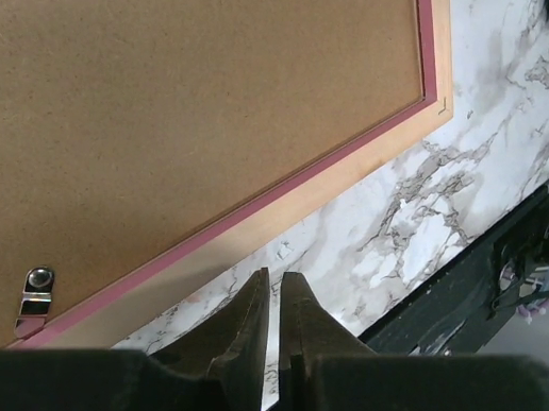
1. The spot at pixel (103, 37) — depth?
0.124 m
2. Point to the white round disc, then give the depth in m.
white round disc not visible
3. Does this frame include the small silver turn-clip? True or false?
true
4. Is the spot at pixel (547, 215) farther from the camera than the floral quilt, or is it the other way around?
not in view
5. does the spot at pixel (520, 279) exceed 0.8 m in distance from the camera
True or false?
false
